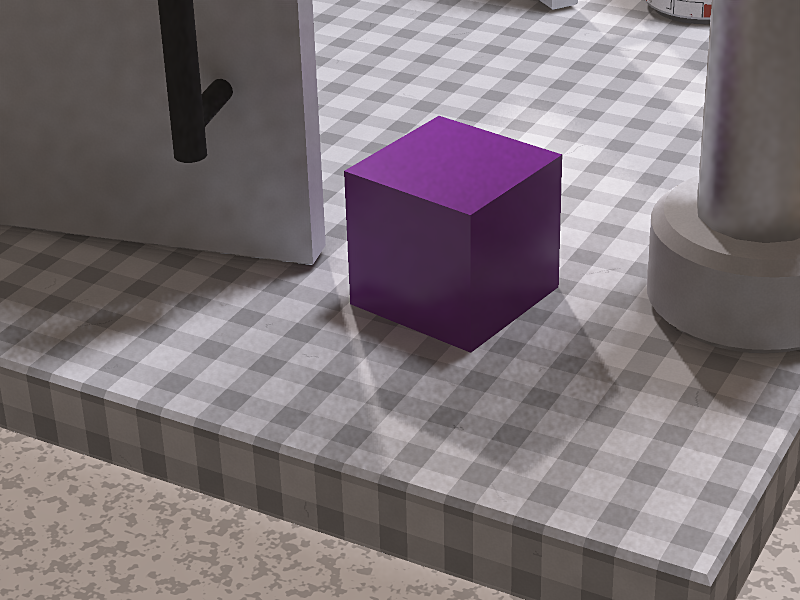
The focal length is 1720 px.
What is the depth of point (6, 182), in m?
0.626
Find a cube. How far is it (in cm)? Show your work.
Pixel: (453, 231)
Edge pixels: (347, 231), (559, 237)
Apparent size = √((559 - 347)² + (237 - 231)²) = 212 px
Actual size ≈ 7.2 cm
Distance = focal length × actual size / apparent size = 1720 × 7.2 / 212 = 58.4 cm
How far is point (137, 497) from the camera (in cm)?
152.9
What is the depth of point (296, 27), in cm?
55.9
